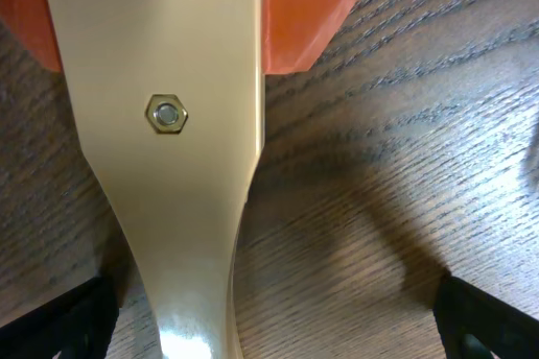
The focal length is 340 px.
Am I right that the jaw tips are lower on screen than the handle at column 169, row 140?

Yes.

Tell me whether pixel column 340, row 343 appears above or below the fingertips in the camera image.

In the camera image, pixel column 340, row 343 is below the fingertips.

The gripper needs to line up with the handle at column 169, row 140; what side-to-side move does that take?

For the handle at column 169, row 140: 2.0cm to the left.

